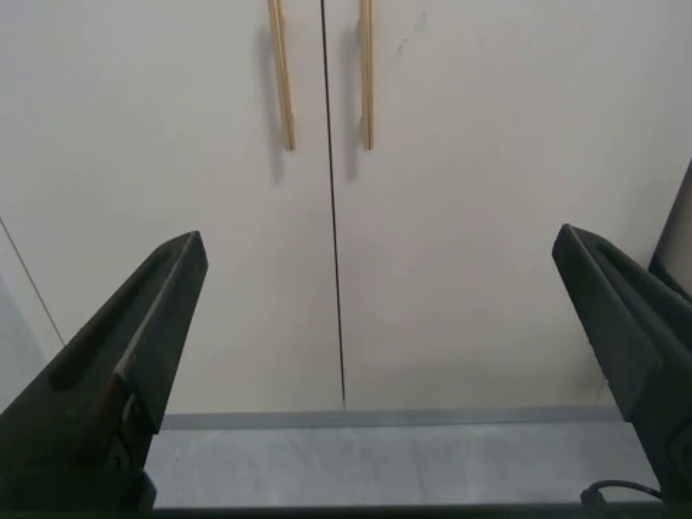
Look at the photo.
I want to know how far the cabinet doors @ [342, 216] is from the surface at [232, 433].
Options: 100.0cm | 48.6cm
48.6cm
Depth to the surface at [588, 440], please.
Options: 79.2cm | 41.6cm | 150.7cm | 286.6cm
79.2cm
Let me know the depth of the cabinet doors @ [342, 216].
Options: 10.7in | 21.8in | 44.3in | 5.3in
21.8in
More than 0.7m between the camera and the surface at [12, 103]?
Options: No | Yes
No
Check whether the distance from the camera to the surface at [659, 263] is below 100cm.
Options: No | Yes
Yes
